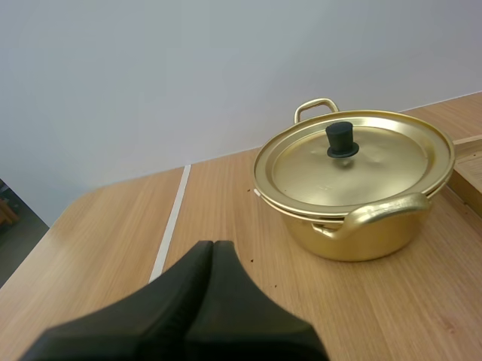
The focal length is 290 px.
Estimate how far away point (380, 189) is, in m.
0.219
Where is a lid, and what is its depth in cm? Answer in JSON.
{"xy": [354, 161], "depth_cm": 24.7}
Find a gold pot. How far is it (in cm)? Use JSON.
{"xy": [354, 233], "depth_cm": 19.5}
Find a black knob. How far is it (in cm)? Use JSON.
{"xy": [342, 140], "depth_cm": 24.8}
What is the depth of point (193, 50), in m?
0.398
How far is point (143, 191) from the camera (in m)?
0.468
